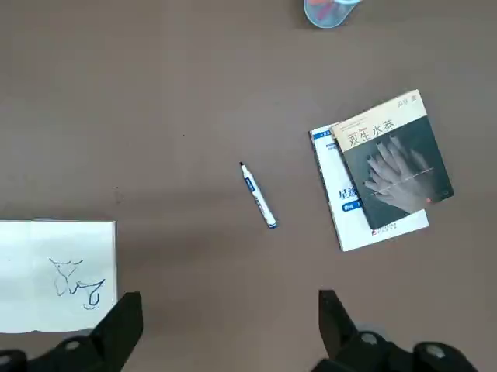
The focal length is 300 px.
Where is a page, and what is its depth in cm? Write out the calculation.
Pixel: (73, 253)
Edges: (73, 222), (73, 330)
Span in pixels = 330 - 222 = 108 px
Real span: about 20.8 cm
Depth = focal length * real span / span in pixels = 300 * 20.8 / 108 = 57.8 cm
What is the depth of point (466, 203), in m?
0.582
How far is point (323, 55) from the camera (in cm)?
54.6
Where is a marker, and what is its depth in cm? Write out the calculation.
Pixel: (254, 189)
Edges: (240, 162), (274, 228)
Span in pixels = sqrt((274 - 240)^2 + (228 - 162)^2) = 74 px
Real span: about 13.9 cm
Depth = focal length * real span / span in pixels = 300 * 13.9 / 74 = 56.4 cm
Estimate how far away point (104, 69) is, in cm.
53.4
